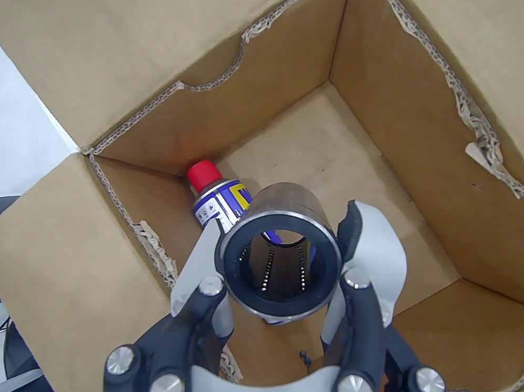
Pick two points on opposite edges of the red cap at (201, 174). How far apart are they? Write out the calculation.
Physical size ≈ 3.3 cm
Edge pixels: (190, 182), (215, 166)
Size in pixels = √((215 − 190)² + (182 − 166)²) = 30 px
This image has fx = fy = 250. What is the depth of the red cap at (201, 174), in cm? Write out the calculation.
Distance = focal length × physical size ÷ size in pixels = 250 × 3.3 ÷ 30 = 27.5 cm
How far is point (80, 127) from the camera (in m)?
0.167
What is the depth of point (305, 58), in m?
0.220
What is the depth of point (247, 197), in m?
0.268
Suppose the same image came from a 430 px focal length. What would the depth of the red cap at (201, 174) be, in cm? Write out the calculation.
Distance = focal length × physical size ÷ size in pixels = 430 × 3.3 ÷ 30 = 47.3 cm
